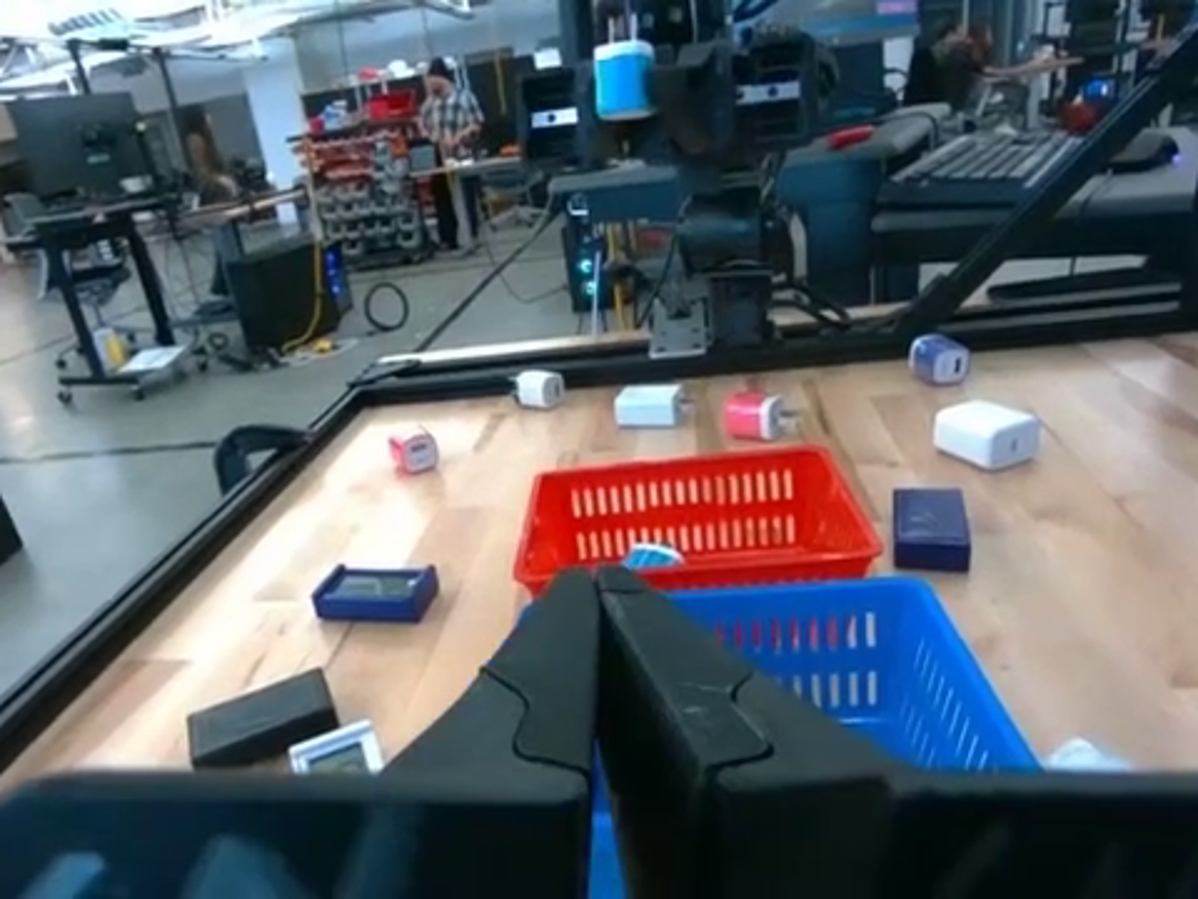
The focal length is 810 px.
I'm about to grab the monitor located at (81, 133). How wide is it in cm?

48.7 cm.

Find the depth of the monitor located at (81, 133). In cm, please.

341.6 cm.

Distance between the monitor located at (81, 133) and the white block located at (987, 433) please
In cm, please.

388.4 cm.

